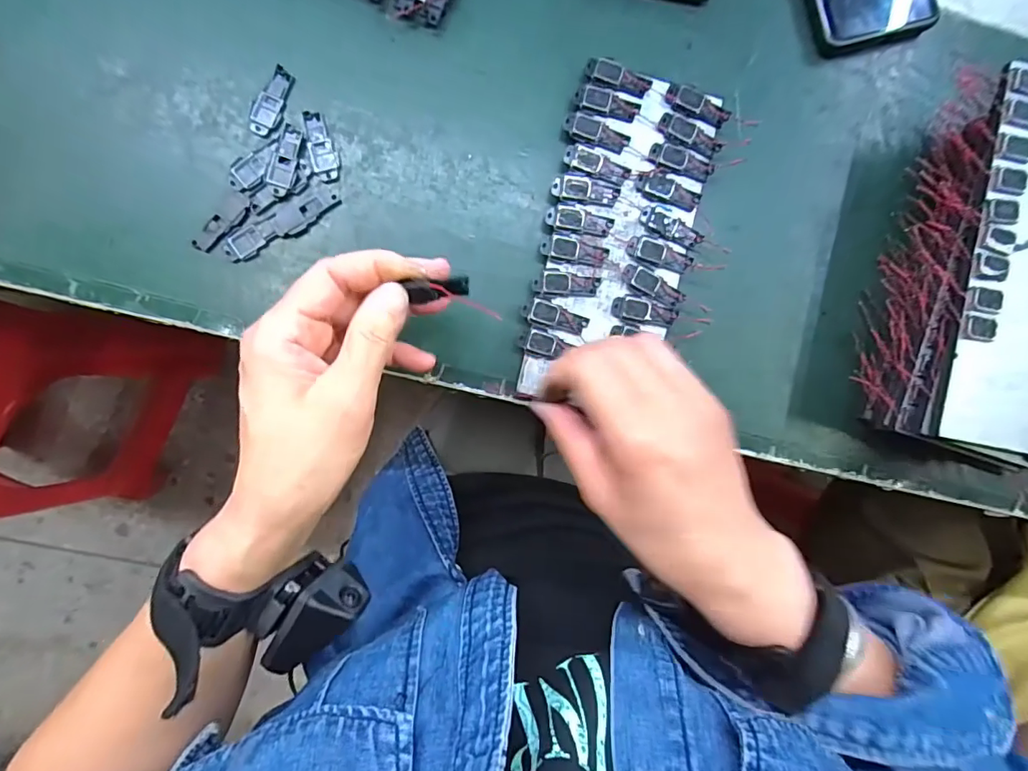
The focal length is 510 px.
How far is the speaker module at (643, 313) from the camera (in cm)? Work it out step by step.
Edges: (610, 307), (676, 316)
True size: about 4.0 cm
Apparent size = sqrt((676 - 610)^2 + (316 - 307)^2) = 67 px
Depth = focal length * true size / apparent size = 510 * 4.0 / 67 = 30.4 cm
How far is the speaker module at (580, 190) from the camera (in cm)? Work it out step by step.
Edges: (551, 185), (618, 196)
True size: about 4.0 cm
Apparent size = sqrt((618 - 551)^2 + (196 - 185)^2) = 68 px
Depth = focal length * true size / apparent size = 510 * 4.0 / 68 = 30.0 cm
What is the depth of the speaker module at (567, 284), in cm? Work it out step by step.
Edges: (533, 283), (600, 283)
True size: about 4.0 cm
Apparent size = 600 - 533 = 67 px
Depth = focal length * true size / apparent size = 510 * 4.0 / 67 = 30.4 cm
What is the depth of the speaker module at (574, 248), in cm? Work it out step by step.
Edges: (541, 244), (607, 258)
True size: about 4.0 cm
Apparent size = sqrt((607 - 541)^2 + (258 - 244)^2) = 67 px
Depth = focal length * true size / apparent size = 510 * 4.0 / 67 = 30.4 cm
